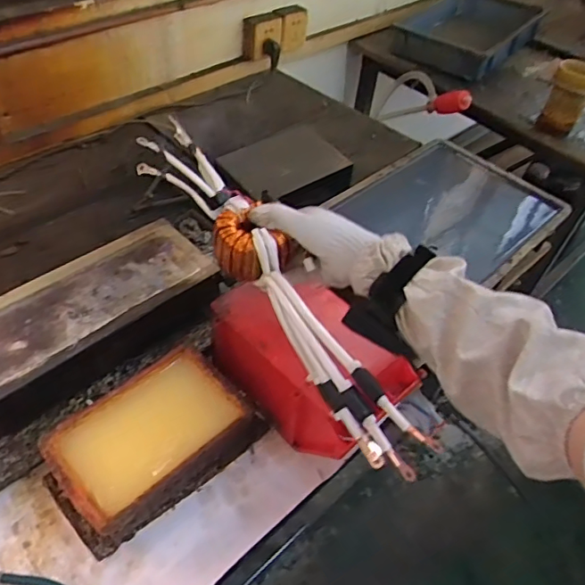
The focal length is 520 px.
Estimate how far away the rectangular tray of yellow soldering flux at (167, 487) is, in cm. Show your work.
Endpoints: (60, 509), (228, 381)
Actual size ≈ 24.3 cm
Apparent size = √((228 - 60)² + (509 - 381)²) = 211 px
Distance from the camera = focal length × actual size / apparent size = 520 × 24.3 / 211 = 59.9 cm
